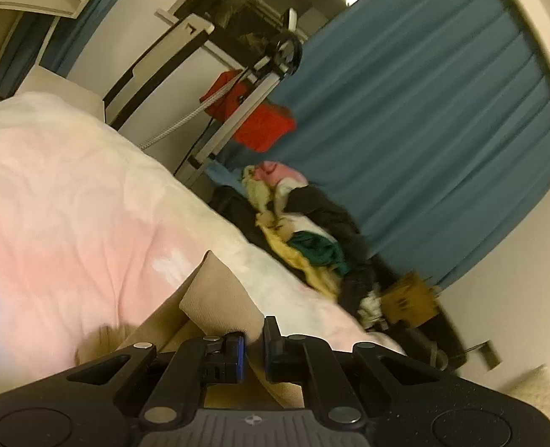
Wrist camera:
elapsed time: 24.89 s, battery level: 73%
Compute the norm of the vector from the surface at x=415, y=218 to the bed at pixel x=40, y=216. Give it in m. 1.82 metres.
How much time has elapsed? 24.89 s
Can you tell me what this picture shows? A tilted view past a dark gripper shows a beige cloth on a pale bed, with a pile of colourful fabric and blue curtains behind it.
How far off is the bed at pixel x=40, y=216 from whoever took this picture? Give it in m. 0.25 metres.
What's the depth to the surface at x=415, y=218? Give it in m. 1.73 metres.
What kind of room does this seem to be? A bedroom
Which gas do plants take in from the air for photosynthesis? Carbon dioxide
